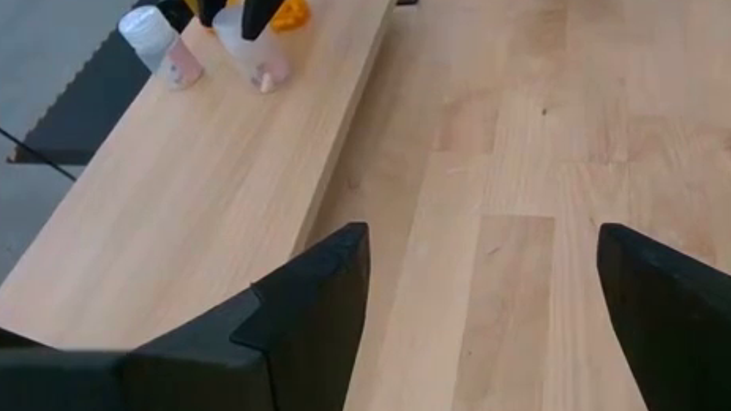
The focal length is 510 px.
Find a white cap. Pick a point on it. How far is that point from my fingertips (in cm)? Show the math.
Where the fingertips would meet: pixel (482, 255), depth ≈ 11.0 cm
White cap: pixel (144, 27), depth ≈ 37.2 cm
Ahead = object depth - fingertip depth = 37.2 - 11.0 = 26.2 cm
Right of the fingertips ≈ -22.3 cm
Down from the fingertips ≈ -12.0 cm
Straight-line distance = sqrt(ahead^2 + right^2 + down^2) = sqrt(26.2^2 + (-22.3)^2 + (-12.0)^2) = 36.4 cm
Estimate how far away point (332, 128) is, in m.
0.355
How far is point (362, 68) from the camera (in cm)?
38.7
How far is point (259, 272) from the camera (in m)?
0.295
